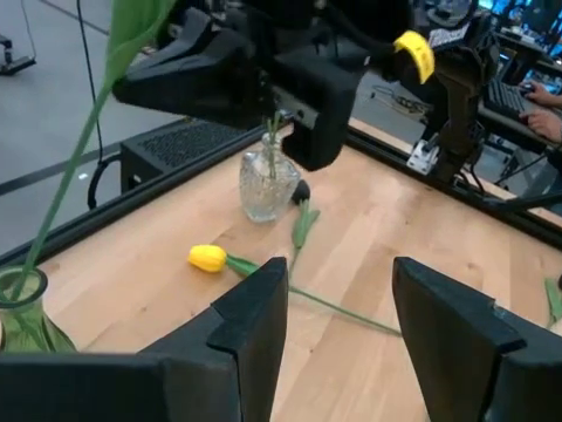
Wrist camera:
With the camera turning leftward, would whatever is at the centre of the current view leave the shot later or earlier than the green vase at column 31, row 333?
earlier

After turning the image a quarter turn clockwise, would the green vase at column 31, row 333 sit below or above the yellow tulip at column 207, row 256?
above

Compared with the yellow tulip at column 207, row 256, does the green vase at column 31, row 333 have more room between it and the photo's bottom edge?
no

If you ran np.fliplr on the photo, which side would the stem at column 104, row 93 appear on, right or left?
right

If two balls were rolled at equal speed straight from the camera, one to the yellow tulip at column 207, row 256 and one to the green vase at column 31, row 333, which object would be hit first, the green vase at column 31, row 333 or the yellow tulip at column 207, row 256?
the green vase

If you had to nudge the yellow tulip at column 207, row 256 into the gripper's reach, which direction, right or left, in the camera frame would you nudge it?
right

